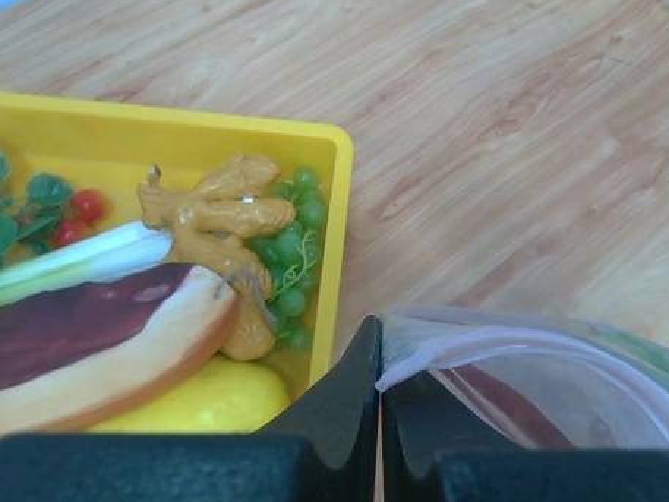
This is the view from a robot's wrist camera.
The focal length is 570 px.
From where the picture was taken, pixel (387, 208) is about 439 millimetres away.
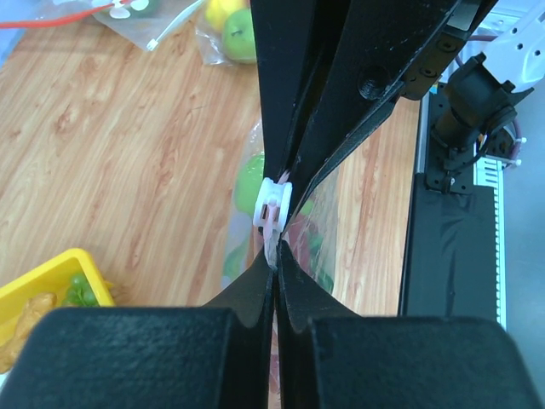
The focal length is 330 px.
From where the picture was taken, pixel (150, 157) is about 504 millimetres away.
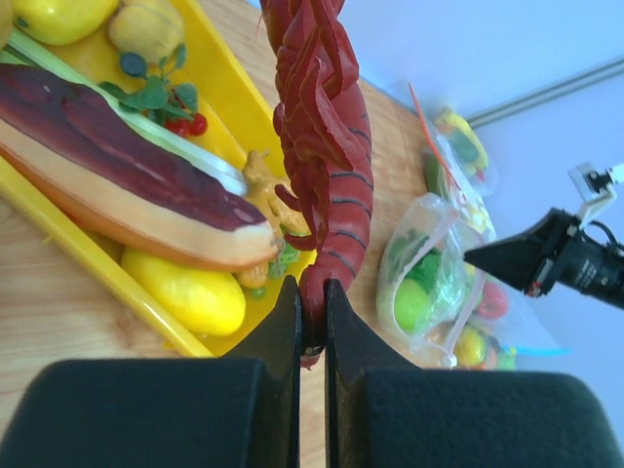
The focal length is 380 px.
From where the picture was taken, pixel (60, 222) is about 239 millimetres away.
